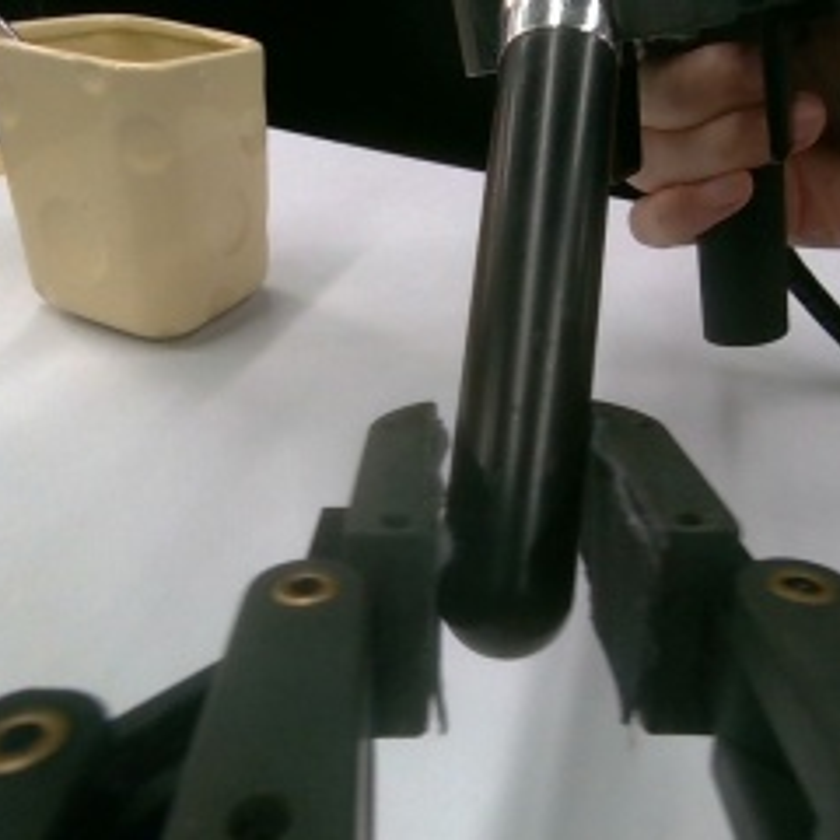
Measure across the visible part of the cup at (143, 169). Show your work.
Physical size: about 9.6 cm
Edges: (5, 169), (264, 169)
Apparent size = 264 - 5 = 259 px
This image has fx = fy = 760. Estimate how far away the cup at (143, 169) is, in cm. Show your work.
Depth = focal length * physical size / apparent size = 760 * 9.6 / 259 = 28.2 cm
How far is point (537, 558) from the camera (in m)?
0.088
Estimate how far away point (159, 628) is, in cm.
19.9
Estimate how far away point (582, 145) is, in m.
0.100
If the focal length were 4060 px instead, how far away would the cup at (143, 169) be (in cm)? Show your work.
Depth = focal length * physical size / apparent size = 4060 * 9.6 / 259 = 150.5 cm
